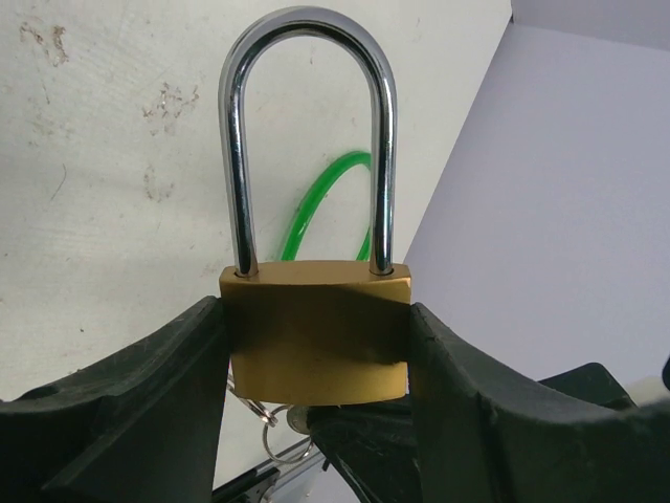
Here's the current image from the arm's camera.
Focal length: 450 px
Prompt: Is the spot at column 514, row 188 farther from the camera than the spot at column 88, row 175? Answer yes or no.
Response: yes

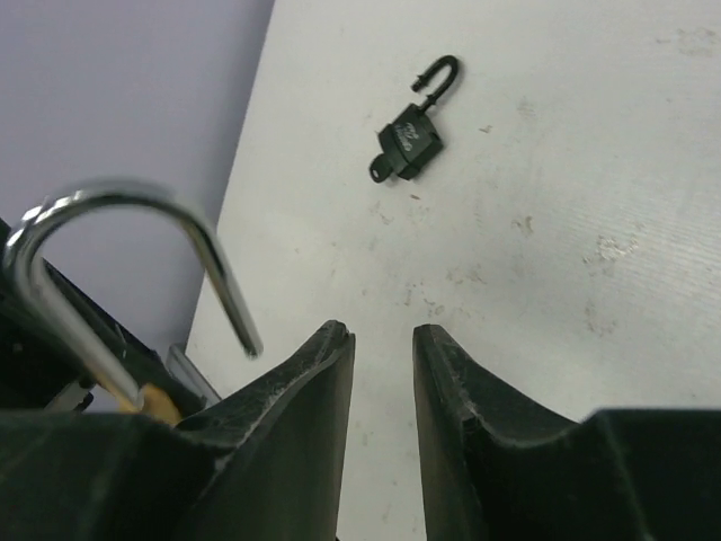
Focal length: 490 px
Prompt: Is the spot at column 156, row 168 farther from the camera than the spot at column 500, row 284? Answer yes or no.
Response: yes

